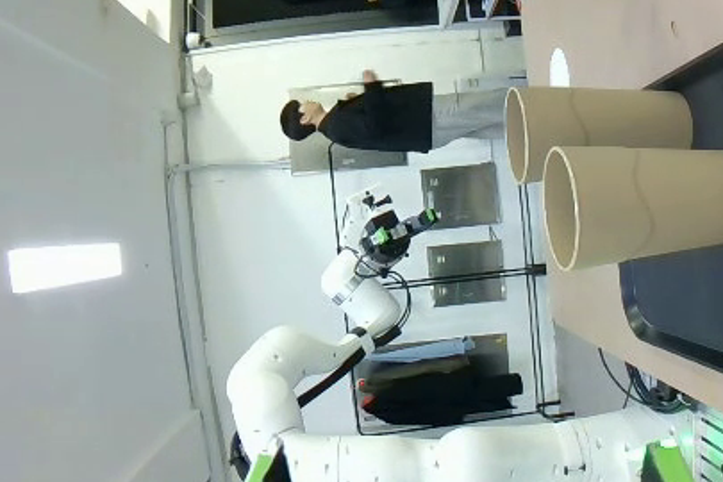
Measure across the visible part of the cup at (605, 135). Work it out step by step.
Physical span: about 16.8 cm
Opposite edges: (507, 135), (691, 135)
Span in the image = 691 - 507 = 184 px
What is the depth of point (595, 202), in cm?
40.2
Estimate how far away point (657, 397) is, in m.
0.95
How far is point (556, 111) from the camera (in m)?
0.52
